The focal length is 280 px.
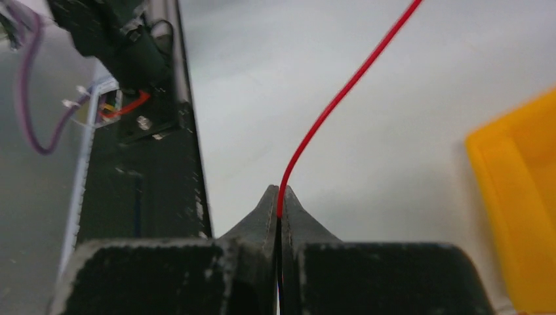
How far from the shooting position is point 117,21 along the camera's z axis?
26.2 centimetres

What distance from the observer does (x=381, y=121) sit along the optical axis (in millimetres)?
269

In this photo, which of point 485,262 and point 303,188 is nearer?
point 485,262

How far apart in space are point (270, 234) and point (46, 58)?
574 millimetres

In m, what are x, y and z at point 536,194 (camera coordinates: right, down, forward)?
(0.149, 0.021, 0.162)

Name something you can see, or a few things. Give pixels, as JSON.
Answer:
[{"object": "cable", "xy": [338, 99]}]

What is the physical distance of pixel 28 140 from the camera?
1.143ft

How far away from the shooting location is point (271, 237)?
81 millimetres

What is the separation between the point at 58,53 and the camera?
1.523ft

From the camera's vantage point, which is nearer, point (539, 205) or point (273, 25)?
point (539, 205)

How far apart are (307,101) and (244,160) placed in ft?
0.307

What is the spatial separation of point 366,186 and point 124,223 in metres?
0.214

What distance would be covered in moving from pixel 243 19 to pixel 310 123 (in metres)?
0.237

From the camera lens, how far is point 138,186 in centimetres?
27.1

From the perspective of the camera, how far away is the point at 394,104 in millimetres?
278

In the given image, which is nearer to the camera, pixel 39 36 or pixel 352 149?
pixel 352 149

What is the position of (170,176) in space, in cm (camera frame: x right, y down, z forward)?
(-10.6, 1.7, 27.2)

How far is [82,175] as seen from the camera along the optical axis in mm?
296
